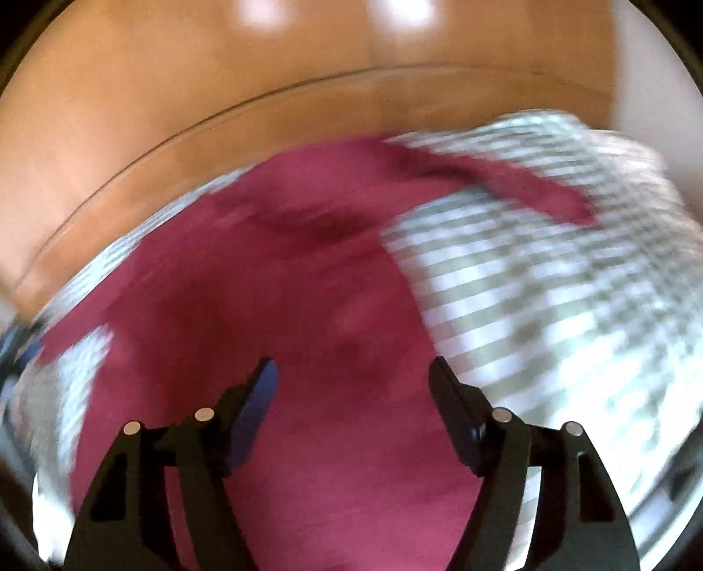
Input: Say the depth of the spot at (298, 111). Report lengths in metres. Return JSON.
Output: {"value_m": 0.402}
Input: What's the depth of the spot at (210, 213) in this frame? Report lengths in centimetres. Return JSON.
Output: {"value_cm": 32.7}
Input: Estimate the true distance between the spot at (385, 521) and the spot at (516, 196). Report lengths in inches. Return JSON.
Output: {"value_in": 13.5}
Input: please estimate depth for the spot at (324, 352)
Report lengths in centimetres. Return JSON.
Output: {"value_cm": 18.7}
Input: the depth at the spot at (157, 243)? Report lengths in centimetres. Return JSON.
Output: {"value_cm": 32.3}
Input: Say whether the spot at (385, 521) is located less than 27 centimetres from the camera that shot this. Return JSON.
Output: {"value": true}
